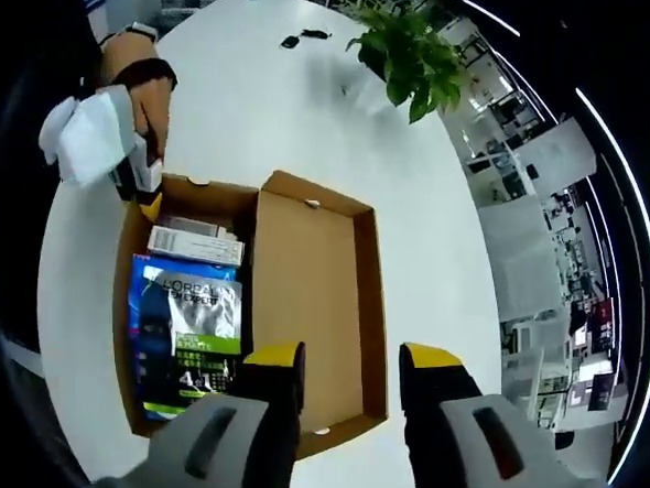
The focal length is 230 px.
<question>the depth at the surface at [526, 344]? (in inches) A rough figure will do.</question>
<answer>54 in</answer>
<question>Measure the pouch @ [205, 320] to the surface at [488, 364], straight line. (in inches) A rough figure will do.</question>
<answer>30 in</answer>
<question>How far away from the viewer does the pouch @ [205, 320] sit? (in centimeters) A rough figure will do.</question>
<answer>22 cm</answer>
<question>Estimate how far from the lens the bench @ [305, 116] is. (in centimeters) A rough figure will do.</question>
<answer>47 cm</answer>
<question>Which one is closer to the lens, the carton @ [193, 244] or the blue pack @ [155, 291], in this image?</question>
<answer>the blue pack</answer>
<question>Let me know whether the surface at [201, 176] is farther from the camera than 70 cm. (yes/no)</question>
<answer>no</answer>
